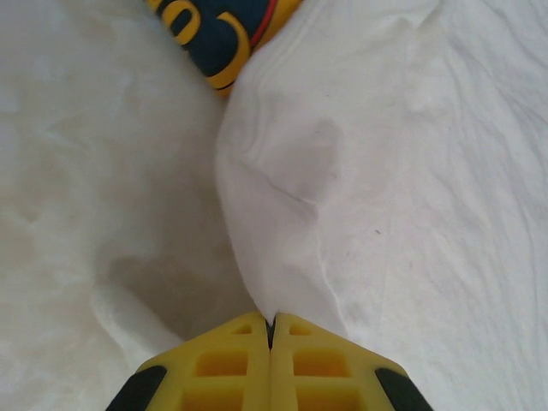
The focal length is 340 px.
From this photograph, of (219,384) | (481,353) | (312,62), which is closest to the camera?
(219,384)

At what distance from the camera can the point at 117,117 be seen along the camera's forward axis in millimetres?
169

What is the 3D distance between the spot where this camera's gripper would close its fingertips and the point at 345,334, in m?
0.149

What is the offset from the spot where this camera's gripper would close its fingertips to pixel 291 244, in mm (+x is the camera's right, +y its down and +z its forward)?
(13, -13, 102)

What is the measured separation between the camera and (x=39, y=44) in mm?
155

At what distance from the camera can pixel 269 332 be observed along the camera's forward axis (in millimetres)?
81

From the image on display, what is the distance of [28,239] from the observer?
151 millimetres

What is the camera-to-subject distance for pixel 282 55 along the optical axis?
18.6 cm

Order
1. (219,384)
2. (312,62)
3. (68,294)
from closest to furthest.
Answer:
(219,384), (68,294), (312,62)

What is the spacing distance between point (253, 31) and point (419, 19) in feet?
0.572

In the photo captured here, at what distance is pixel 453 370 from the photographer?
0.924ft

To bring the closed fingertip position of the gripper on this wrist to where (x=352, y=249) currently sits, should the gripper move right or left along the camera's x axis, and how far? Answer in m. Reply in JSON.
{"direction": "right", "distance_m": 0.056}

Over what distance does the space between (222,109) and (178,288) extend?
10.4cm

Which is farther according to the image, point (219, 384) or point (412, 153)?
point (412, 153)

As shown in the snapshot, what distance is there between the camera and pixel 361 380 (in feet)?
0.198

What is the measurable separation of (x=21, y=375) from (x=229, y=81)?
171 millimetres

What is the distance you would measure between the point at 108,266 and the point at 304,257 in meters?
0.107

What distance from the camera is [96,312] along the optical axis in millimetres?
163

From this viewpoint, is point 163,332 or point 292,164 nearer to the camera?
point 163,332

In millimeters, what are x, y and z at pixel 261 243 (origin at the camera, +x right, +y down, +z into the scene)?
(-4, 19, 181)

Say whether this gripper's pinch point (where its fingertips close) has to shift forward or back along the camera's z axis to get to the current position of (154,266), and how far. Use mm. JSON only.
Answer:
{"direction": "forward", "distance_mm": 82}

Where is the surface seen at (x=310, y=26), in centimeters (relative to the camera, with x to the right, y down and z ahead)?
(2.5, -10.8, 19.7)

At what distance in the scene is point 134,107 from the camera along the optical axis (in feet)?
0.567

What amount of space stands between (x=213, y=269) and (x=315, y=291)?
0.064 m

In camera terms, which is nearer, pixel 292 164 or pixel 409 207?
pixel 292 164

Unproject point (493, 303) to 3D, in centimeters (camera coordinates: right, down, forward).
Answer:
(20.9, 8.8, 31.0)
